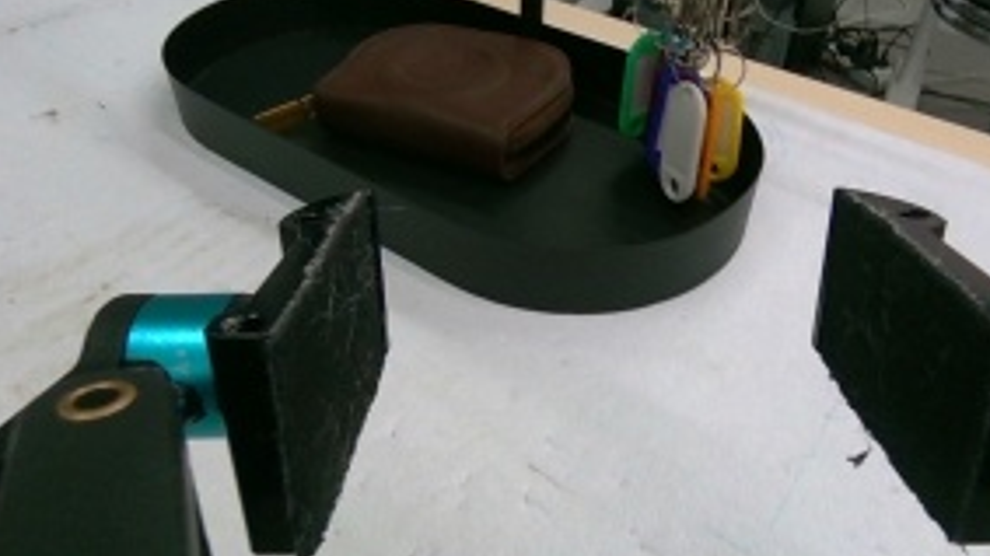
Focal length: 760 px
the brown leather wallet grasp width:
4 inches
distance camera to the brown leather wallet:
13 inches
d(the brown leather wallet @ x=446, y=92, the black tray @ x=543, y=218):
3 inches
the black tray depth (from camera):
12 inches
